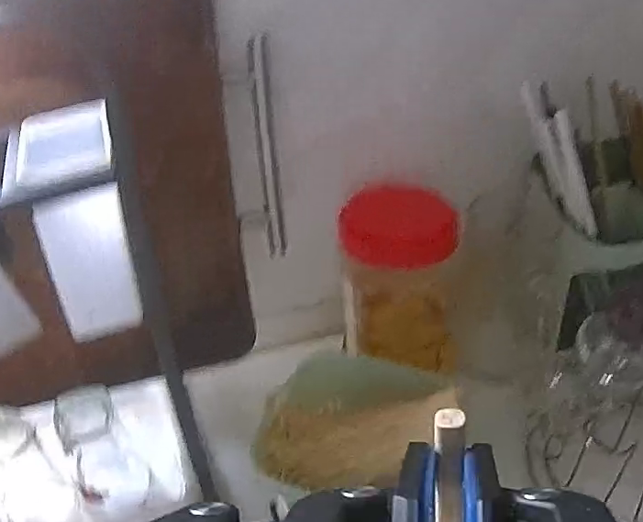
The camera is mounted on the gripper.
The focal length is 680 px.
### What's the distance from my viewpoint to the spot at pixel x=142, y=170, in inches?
17.2 in

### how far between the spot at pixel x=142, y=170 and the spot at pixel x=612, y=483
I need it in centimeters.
41.5 cm

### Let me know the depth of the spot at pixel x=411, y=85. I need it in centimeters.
51.5 cm

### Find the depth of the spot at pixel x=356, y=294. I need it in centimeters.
52.6 cm

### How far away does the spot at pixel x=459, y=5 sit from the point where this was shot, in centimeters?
48.8 cm

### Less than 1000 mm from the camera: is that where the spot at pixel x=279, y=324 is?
yep

